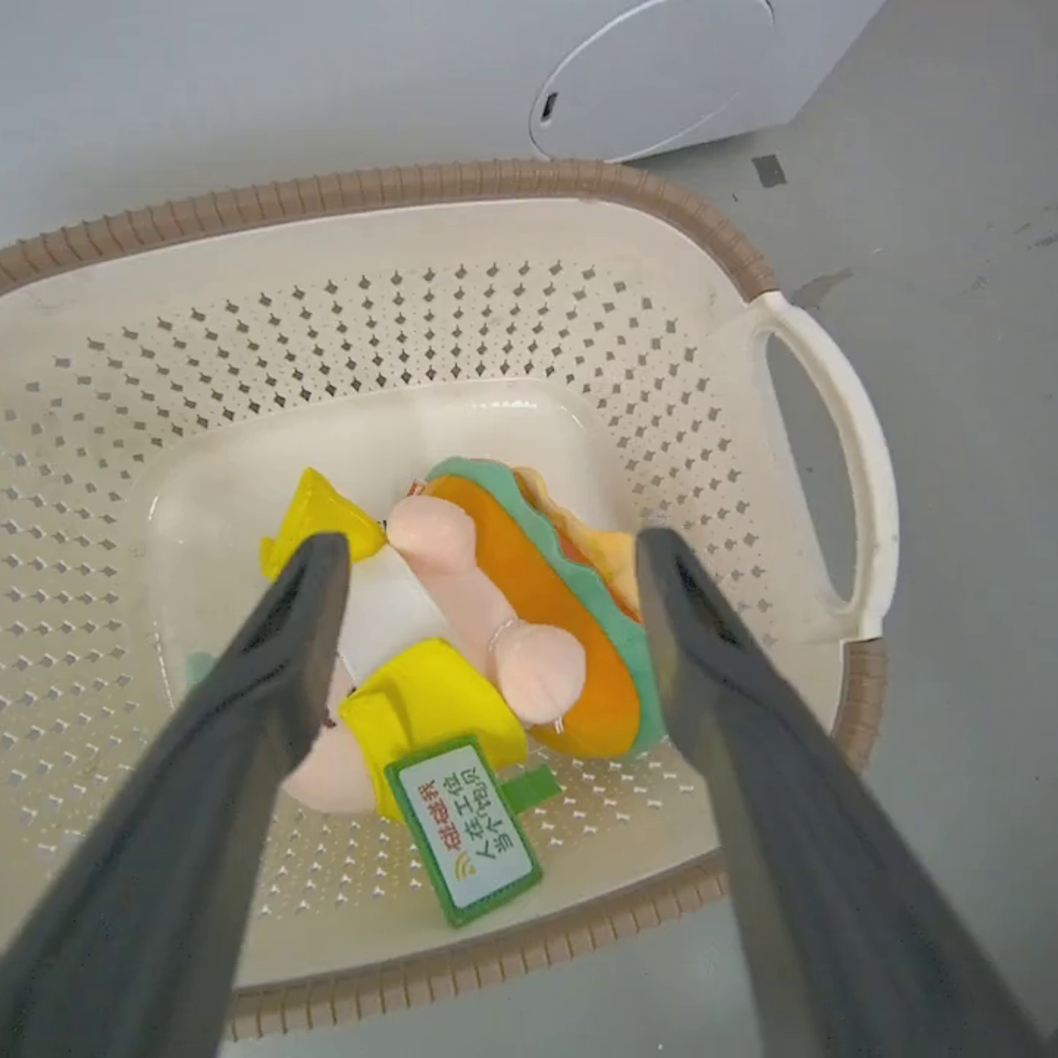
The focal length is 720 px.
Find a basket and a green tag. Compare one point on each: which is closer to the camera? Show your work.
Basket: pixel (362, 325), depth ≈ 30.3 cm
Green tag: pixel (453, 805), depth ≈ 23.0 cm
Depths: 23.0 < 30.3
Closer: green tag
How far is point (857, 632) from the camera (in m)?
0.22
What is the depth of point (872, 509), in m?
0.21
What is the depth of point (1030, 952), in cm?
35.9
